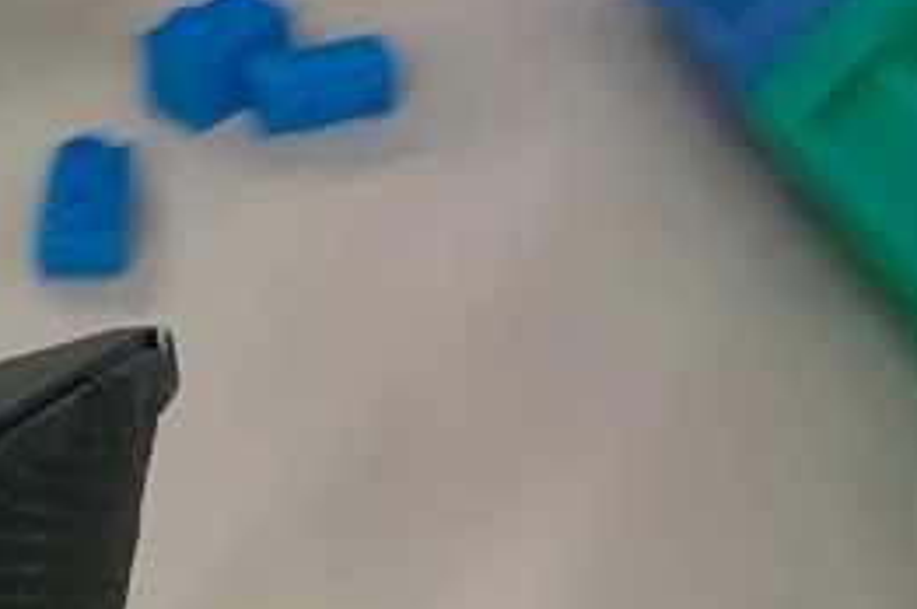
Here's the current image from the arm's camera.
Please work out how wide the small blue block at (89, 215) is. (in mm) Answer in a sentence.
The span of the small blue block at (89, 215) from edge to edge is 17 millimetres.
